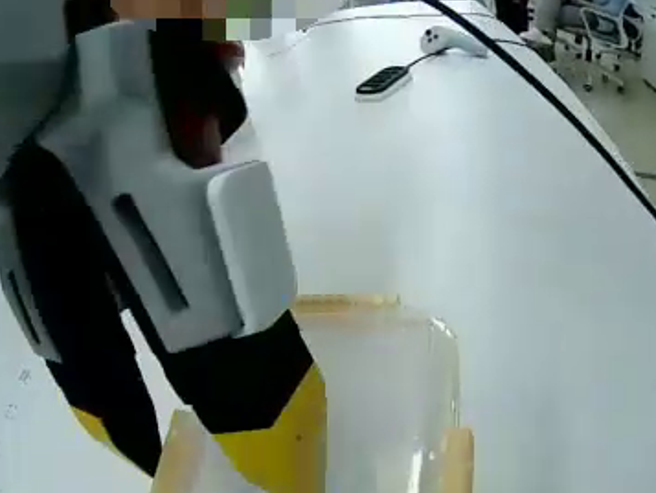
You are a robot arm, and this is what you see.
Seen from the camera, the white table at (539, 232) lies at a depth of 27.1 cm.
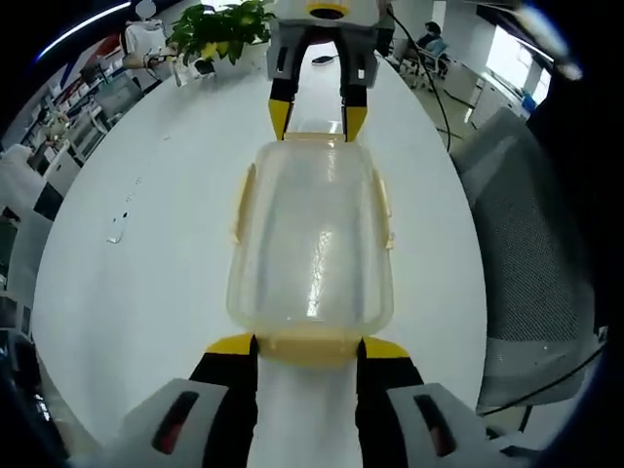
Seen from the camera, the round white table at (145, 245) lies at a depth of 24.0 cm.
